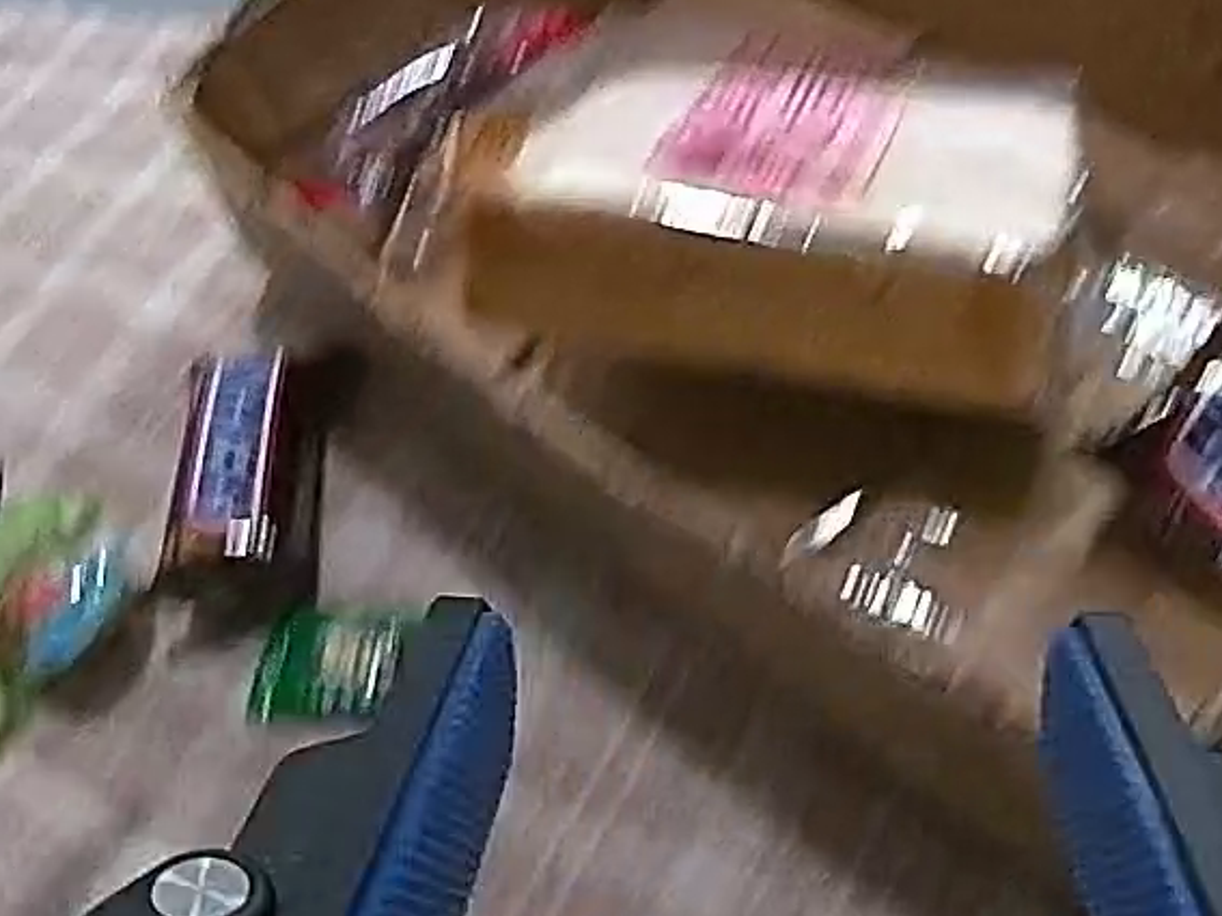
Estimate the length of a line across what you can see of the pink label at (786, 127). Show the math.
Real size: about 4.0 cm
Edges: (687, 108), (886, 147)
Apparent size = sqrt((886 - 687)^2 + (147 - 108)^2) = 203 px
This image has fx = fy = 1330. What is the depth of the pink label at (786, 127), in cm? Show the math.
Depth = focal length * real size / apparent size = 1330 * 4.0 / 203 = 26.2 cm
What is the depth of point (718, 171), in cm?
22.7
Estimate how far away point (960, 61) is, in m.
0.330
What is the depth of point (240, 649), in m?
0.245
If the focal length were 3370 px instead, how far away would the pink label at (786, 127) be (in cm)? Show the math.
Depth = focal length * real size / apparent size = 3370 * 4.0 / 203 = 66.4 cm
